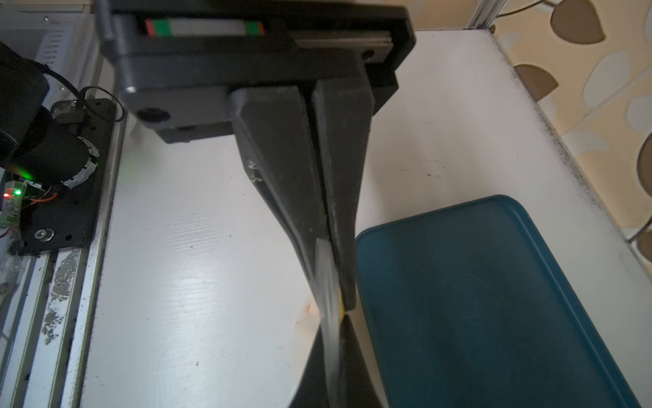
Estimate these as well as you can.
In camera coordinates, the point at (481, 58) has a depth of 48.5 cm.
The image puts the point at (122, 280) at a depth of 25.4 cm.
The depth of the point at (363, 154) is 8.2 cm.
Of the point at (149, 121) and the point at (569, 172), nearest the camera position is the point at (149, 121).
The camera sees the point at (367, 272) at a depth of 28.0 cm.
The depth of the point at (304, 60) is 7.1 cm.
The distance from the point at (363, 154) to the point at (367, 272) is 22.3 cm.
